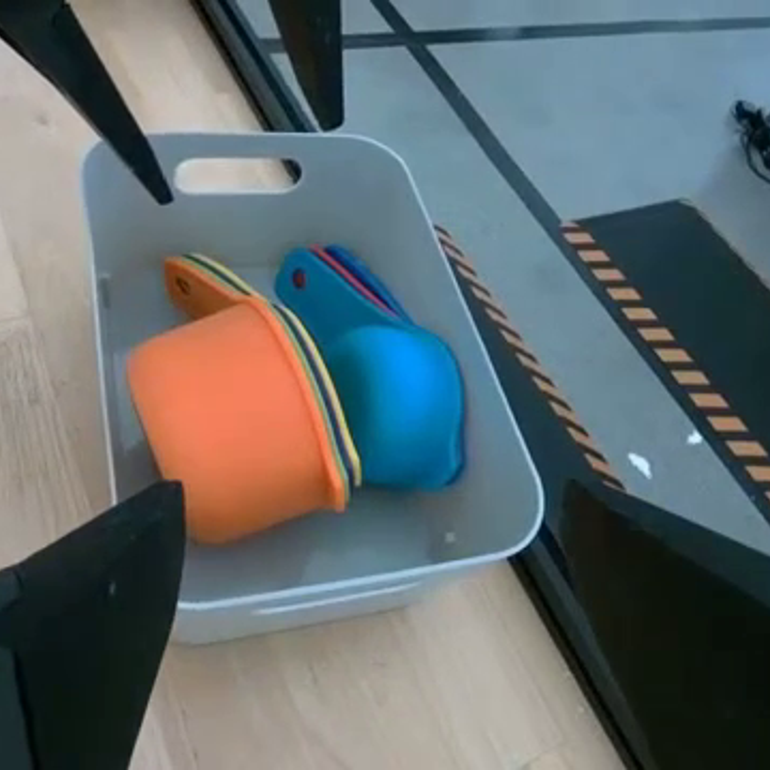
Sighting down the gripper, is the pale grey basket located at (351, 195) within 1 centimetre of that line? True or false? False.
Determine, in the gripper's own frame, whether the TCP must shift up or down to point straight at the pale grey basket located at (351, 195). up
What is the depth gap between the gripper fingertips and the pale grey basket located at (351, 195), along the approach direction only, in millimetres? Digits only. 247
